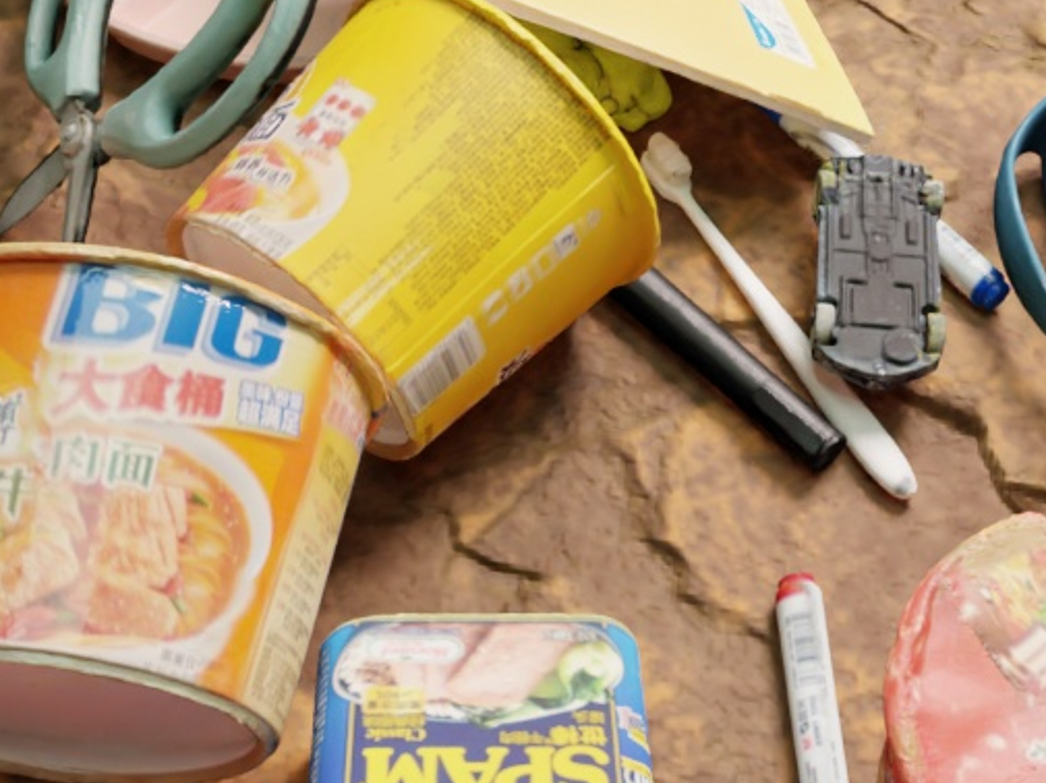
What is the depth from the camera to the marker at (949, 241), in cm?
75.2
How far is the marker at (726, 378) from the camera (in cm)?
68.8
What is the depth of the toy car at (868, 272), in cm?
70.3
